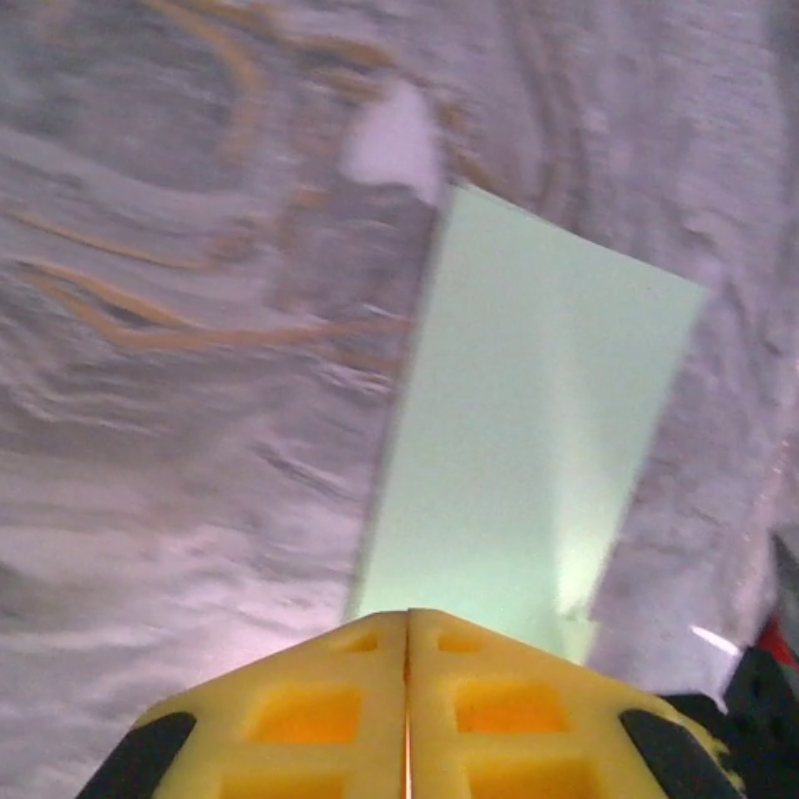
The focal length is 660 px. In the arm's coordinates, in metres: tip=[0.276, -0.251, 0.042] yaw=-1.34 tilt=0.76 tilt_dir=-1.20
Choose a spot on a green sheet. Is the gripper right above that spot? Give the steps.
Green sheet: pixel (550, 342)
Where the gripper would land: (282, 556)
Offset right in the image ≈ 0.075 m
Offset up in the image ≈ 0.026 m
Image right, in the arm's axes = (cos(yaw), sin(yaw)) = (cos(-1.34), sin(-1.34)) = (0.229, -0.973)
Image up, in the arm's axes = (-sin(yaw), cos(yaw)) = (0.973, 0.229)
Move = offset right · image right + offset up · image up = 0.075 · (0.229, -0.973) + 0.026 · (0.973, 0.229) = (0.042, -0.067) m
Goal = tip + move = (0.276, -0.251) + (0.042, -0.067) = (0.318, -0.318) m
Distance to move = √(0.042² + (-0.067)²) = 0.079 m
Lined up (within 0.02 m)? 0.079 ≥ 0.02, so no
